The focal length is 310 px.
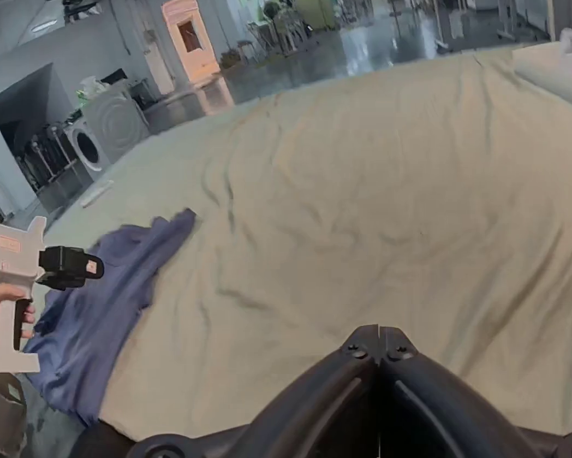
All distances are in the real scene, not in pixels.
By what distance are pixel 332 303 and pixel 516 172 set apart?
0.31 m

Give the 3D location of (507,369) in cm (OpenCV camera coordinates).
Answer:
(16.8, 12.2, 19.1)

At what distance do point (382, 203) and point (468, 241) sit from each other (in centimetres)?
13.7

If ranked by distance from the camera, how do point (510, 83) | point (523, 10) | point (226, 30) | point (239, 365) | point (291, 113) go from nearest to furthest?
point (239, 365) < point (510, 83) < point (291, 113) < point (523, 10) < point (226, 30)

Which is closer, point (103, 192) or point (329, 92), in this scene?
point (329, 92)

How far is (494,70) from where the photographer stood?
61.8cm

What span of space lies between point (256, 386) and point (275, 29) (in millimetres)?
6820

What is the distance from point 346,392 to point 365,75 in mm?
1032

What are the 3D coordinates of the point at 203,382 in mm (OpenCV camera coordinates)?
(-97, 164, 312)

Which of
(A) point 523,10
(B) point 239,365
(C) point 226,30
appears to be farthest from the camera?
(C) point 226,30

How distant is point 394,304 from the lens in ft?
0.95

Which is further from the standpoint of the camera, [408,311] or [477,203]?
[477,203]

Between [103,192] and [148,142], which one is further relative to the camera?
[148,142]

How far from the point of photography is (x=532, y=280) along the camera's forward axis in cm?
23.0

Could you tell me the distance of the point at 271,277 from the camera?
39.0 cm

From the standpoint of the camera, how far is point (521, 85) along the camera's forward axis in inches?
19.94

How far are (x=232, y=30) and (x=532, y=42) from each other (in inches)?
242.87

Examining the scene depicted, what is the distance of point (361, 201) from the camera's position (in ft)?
1.42

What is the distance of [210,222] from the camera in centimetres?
55.2

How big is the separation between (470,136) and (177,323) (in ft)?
1.76

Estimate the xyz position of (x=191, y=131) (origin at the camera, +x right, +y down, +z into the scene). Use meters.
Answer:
(-0.384, -0.364, 1.169)

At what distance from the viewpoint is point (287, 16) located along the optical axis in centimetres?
551.1

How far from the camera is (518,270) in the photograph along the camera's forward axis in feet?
0.81
